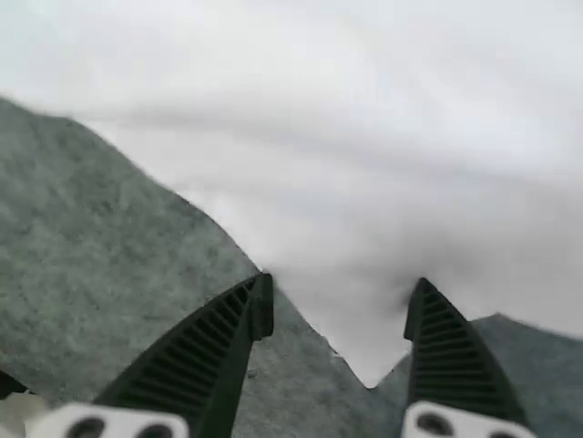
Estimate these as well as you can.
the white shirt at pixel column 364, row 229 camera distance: 11.6 cm
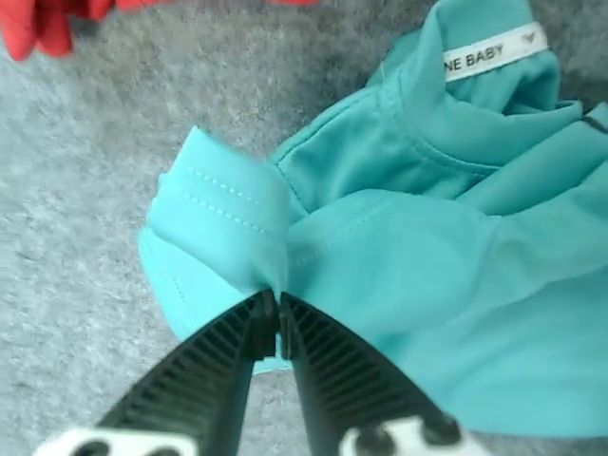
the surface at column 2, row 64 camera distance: 20.4 cm
